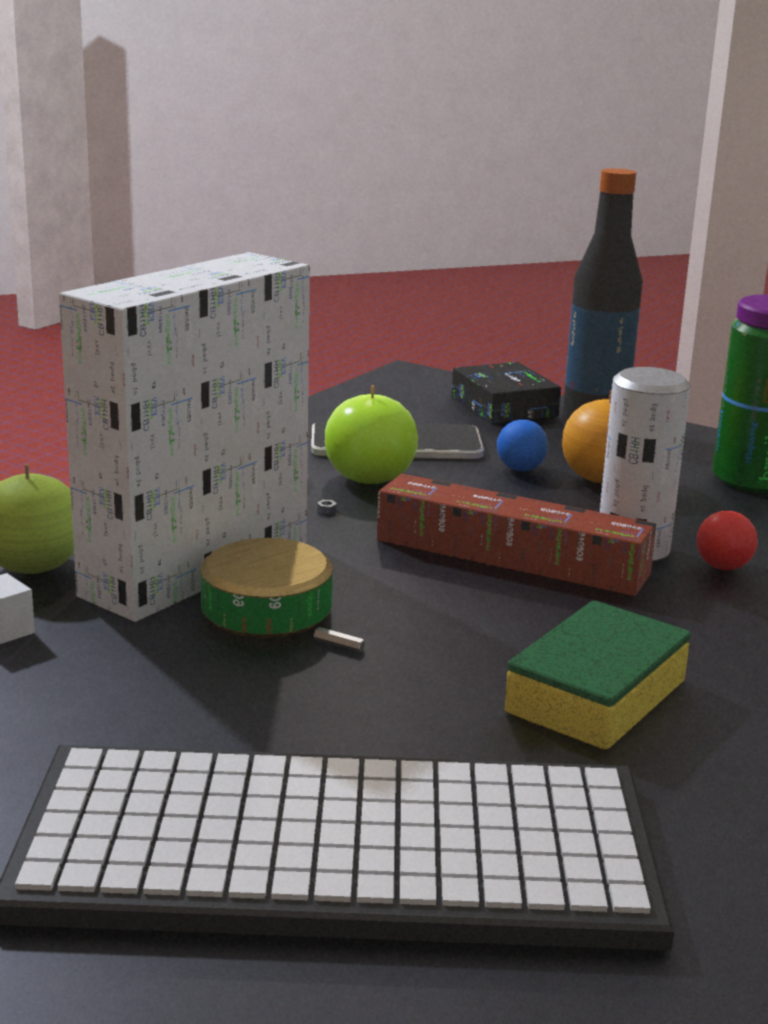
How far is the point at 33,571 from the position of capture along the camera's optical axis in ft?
3.05

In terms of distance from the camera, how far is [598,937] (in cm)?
60.8

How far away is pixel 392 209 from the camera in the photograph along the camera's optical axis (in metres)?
4.86

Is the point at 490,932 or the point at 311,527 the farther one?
the point at 311,527

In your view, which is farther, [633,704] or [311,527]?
[311,527]

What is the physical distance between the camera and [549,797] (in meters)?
0.69

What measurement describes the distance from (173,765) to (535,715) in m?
0.21

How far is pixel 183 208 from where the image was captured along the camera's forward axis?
4.58m

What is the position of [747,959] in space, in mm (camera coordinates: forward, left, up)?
(609, -160, -197)

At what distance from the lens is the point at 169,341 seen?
0.84 metres

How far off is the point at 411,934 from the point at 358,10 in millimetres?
4358

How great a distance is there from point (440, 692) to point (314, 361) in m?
3.12

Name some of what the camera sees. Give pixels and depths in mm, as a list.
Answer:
- bottle (604, 298): 1196 mm
- box (183, 422): 871 mm

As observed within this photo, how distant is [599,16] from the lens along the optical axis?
4.89m

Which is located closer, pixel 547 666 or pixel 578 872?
pixel 578 872

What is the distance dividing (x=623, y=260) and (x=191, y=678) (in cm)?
58.3

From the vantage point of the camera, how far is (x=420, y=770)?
0.71m

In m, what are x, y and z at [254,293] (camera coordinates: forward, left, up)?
(0.892, 0.084, 0.141)
